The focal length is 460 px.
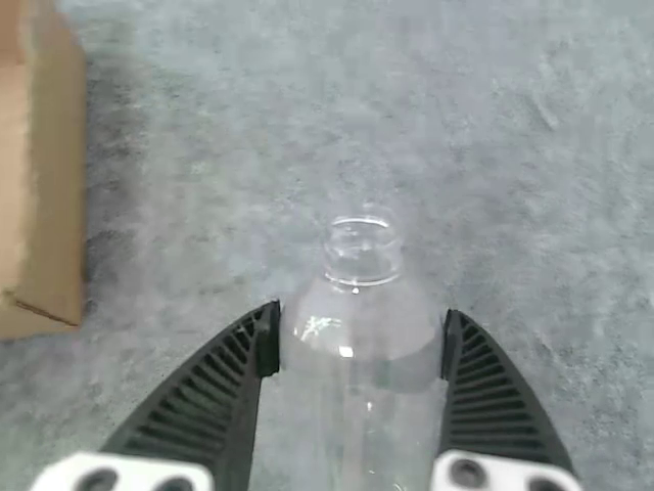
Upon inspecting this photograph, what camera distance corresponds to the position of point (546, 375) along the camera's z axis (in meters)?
0.20

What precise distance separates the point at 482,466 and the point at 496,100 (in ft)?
0.75

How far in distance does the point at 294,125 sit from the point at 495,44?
133mm

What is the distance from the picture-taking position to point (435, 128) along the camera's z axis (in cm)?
24.9

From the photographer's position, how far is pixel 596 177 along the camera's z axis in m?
0.24

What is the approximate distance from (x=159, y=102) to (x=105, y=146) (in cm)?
3.7

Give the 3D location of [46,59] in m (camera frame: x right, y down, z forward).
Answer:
(-0.126, -0.081, 0.199)

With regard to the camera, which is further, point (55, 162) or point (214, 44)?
point (214, 44)

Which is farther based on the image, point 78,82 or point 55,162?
point 78,82

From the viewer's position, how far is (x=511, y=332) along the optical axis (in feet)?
0.68

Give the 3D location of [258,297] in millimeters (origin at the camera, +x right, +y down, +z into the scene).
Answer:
(-36, 23, 208)

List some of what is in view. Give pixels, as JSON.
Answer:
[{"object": "uncapped bottle", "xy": [358, 257]}]

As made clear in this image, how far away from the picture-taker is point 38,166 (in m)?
0.18

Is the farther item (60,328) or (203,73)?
(203,73)

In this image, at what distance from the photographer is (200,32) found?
0.886ft

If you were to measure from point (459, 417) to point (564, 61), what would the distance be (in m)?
0.26

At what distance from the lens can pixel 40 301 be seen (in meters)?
0.17

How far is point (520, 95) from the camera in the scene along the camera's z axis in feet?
0.86
